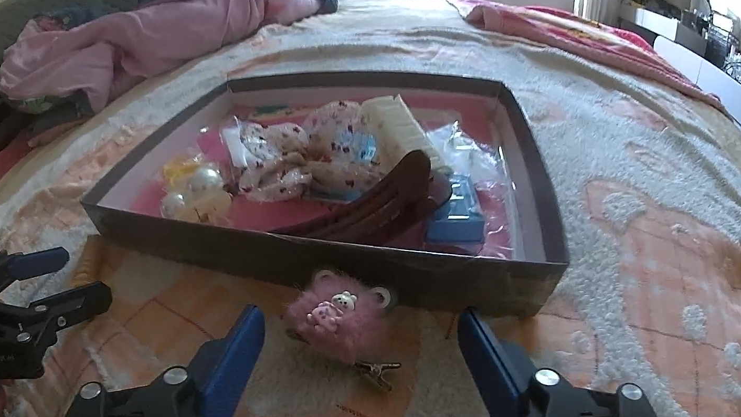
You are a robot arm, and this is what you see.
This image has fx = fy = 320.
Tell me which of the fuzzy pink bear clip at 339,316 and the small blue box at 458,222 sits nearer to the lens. The fuzzy pink bear clip is closer to the camera.
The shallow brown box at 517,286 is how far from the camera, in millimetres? It's 121 millimetres away.
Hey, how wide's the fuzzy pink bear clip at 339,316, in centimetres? I'd say 3.4 centimetres.
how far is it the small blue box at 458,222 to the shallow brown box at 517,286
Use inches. About 1.7 inches.
